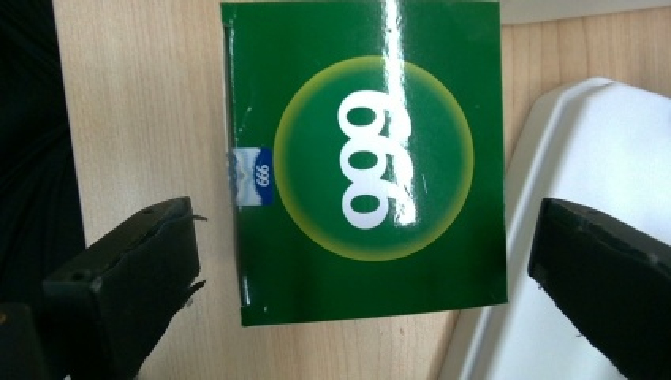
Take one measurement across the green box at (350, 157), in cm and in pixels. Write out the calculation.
Actual span ≈ 7.3 cm
Edge pixels: (232, 164), (502, 149)
Apparent span = √((502 − 232)² + (164 − 149)²) = 270 px
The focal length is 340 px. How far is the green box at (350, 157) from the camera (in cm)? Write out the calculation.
Distance from the camera = focal length × actual span / apparent span = 340 × 7.3 / 270 = 9.2 cm
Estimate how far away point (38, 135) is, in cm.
27.1
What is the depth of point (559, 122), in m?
0.155
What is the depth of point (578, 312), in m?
0.076
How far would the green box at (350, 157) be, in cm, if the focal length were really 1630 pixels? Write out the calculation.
Distance from the camera = focal length × actual span / apparent span = 1630 × 7.3 / 270 = 44.1 cm
